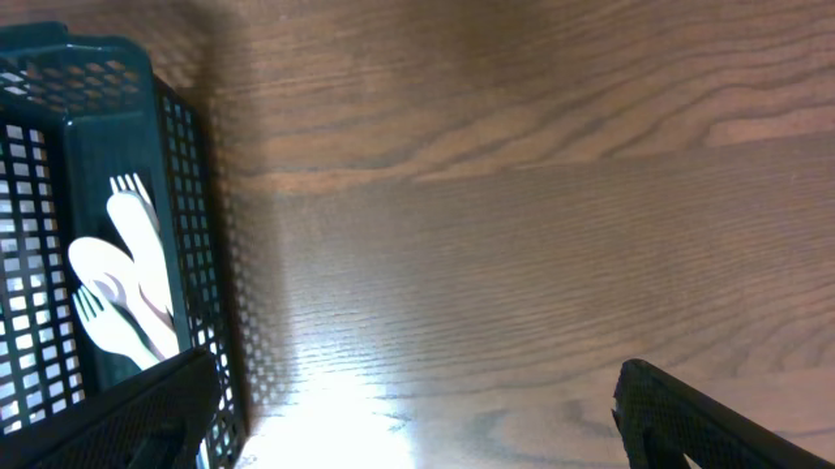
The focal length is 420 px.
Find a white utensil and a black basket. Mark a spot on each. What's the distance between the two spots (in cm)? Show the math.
White utensil: pixel (111, 332), depth ≈ 28.6 cm
Black basket: pixel (97, 123), depth ≈ 30.7 cm
Offset across the image ≈ 15.1 cm
Depth offset = 30.7 - 28.6 = 2.1 cm
Total distance = sqrt(offset across the image^2 + depth offset^2) = sqrt(15.1^2 + 2.1^2) = 15.2 cm
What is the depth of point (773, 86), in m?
0.32
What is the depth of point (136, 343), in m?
0.29
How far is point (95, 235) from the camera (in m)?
0.31
